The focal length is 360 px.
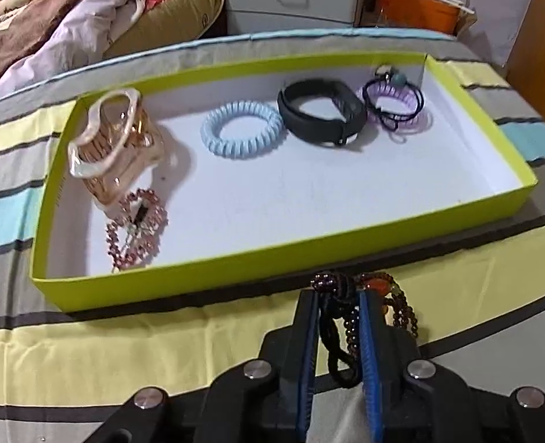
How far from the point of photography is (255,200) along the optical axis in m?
0.202

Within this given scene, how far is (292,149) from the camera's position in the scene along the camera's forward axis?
0.225 m

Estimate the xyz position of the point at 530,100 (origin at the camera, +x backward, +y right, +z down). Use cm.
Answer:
(-87.5, 81.2, -39.1)

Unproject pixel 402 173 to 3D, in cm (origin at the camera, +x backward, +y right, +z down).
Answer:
(-21.3, 8.2, -3.0)

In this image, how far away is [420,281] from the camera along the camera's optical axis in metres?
0.170

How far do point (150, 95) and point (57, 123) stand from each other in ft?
0.326

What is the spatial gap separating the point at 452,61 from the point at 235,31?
846 millimetres

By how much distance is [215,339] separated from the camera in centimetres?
15.8

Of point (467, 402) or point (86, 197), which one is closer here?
point (467, 402)

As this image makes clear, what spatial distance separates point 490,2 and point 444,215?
1370 mm

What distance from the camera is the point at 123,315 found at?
165mm

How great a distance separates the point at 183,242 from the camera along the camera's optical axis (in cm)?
18.6

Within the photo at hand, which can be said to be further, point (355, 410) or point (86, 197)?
point (86, 197)

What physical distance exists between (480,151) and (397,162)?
6.4cm

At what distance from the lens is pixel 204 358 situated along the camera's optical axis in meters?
0.153

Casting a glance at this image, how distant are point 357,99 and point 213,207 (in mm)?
121

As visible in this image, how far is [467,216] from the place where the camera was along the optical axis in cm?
16.9

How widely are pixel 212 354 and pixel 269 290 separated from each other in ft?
0.137

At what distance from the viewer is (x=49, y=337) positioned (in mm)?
155

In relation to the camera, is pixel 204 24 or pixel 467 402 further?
pixel 204 24

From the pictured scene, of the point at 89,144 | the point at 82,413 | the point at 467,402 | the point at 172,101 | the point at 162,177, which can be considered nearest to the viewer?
the point at 467,402

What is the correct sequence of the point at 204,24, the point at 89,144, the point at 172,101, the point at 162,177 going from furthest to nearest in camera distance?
the point at 204,24, the point at 172,101, the point at 162,177, the point at 89,144

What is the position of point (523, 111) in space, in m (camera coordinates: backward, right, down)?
(-0.261, 0.231, -0.103)
